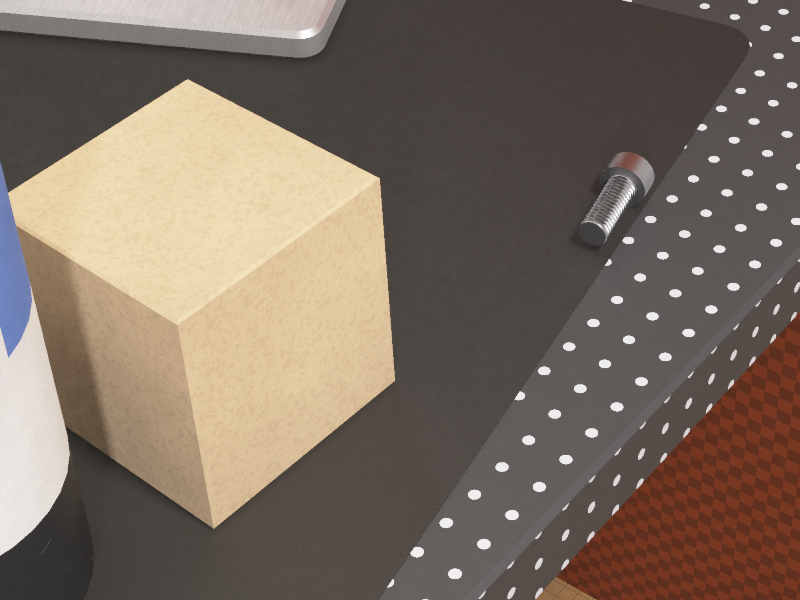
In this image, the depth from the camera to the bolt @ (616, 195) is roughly 23.2 inches.
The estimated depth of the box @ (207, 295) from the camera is 18.4 inches.
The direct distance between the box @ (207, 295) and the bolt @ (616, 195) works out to 6.8 inches.
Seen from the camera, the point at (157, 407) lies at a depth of 19.4 inches.
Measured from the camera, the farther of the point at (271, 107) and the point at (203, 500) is the point at (271, 107).
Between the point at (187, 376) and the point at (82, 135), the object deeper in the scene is the point at (82, 135).
